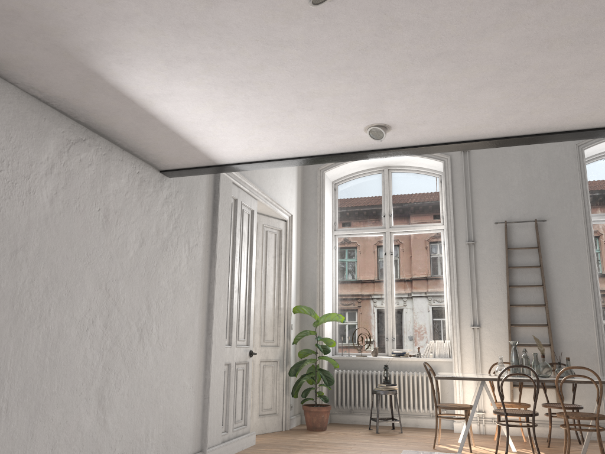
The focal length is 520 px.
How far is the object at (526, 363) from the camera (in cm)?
582.5
